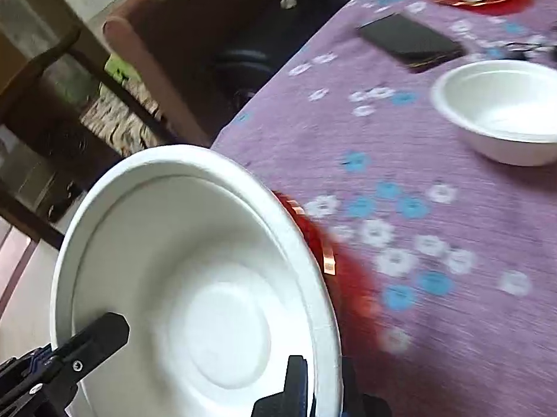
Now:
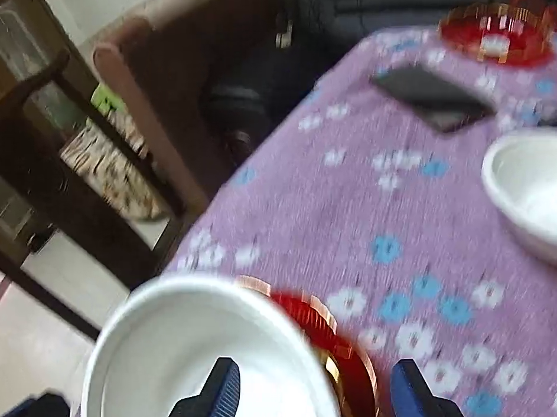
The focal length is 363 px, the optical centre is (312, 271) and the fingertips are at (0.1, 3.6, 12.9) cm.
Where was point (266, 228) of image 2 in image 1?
[256, 156]
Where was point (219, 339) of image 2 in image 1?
[207, 237]
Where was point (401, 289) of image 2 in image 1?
[368, 193]
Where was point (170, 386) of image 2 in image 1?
[159, 286]
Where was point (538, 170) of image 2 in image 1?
[490, 88]
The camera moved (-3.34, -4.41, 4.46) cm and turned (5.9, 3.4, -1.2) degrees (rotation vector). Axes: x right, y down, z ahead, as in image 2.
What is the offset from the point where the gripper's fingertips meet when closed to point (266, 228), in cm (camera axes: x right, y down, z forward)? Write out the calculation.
In image 1: (256, 156)
Lens distortion: too large to triangulate
Estimated depth ≈ 30.6 cm
Right of the camera = (x - centre x) × depth / focal length = (266 - 312) × 30.6 / 363 = -3.9 cm
Down from the camera = (y - centre y) × depth / focal length = (228 - 271) × 30.6 / 363 = -3.6 cm
From the fingertips = (right, down, depth) - fingertips = (-3.9, -3.6, 30.6) - (0.1, 3.6, 12.9) = (-4.0, -7.2, 17.7) cm
If I closed now, would that point be between the fingertips? no
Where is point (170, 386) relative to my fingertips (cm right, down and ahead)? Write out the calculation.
In image 1: (159, 286)
Lens distortion: too large to triangulate
Estimated depth ≈ 18.7 cm
Right of the camera ≈ -8.1 cm
Down from the camera ≈ 6.5 cm
From the fingertips = (right, down, depth) - fingertips = (-8.1, 6.5, 18.7) - (0.1, 3.6, 12.9) = (-8.2, 2.9, 5.8) cm
If I closed now, would that point be between the fingertips? no
